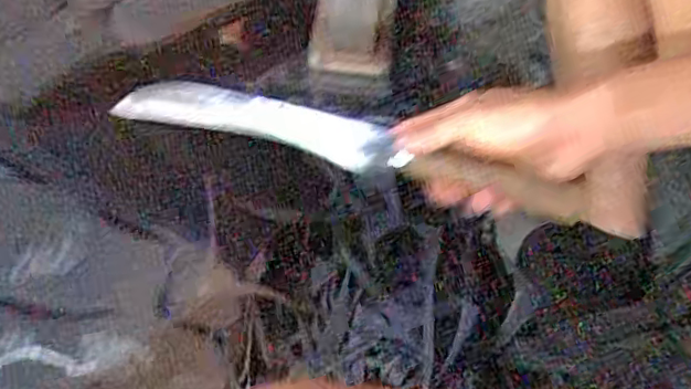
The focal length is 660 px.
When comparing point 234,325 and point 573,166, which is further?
point 234,325

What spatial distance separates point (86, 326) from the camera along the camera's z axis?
57.3cm

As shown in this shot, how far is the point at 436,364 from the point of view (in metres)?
0.562

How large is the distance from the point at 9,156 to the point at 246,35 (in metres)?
0.310

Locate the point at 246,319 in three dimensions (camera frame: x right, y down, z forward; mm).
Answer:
(-90, 114, 591)

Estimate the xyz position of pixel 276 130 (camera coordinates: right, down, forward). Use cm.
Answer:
(-5.1, -4.7, 48.7)

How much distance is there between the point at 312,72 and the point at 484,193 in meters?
0.325

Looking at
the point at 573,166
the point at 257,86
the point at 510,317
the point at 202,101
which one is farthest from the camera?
the point at 257,86

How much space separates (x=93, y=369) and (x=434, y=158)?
0.351 m

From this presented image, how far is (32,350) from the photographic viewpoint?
1.830 feet

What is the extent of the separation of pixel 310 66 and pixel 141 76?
0.203 m

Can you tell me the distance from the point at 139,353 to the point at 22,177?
18.2 centimetres

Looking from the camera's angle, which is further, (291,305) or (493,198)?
(291,305)

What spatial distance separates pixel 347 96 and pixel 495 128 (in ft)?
1.054

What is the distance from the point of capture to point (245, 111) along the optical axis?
1.589 feet

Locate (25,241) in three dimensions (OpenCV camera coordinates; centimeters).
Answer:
(-27.6, 4.1, 56.6)

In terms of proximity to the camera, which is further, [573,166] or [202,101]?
[202,101]

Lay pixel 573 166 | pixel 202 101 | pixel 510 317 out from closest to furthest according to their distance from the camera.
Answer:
pixel 573 166 < pixel 202 101 < pixel 510 317

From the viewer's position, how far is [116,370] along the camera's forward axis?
1.876ft

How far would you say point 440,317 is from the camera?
58.2 cm

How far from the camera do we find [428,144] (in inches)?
18.08

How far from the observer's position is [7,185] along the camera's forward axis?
1.830 feet

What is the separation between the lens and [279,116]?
486mm
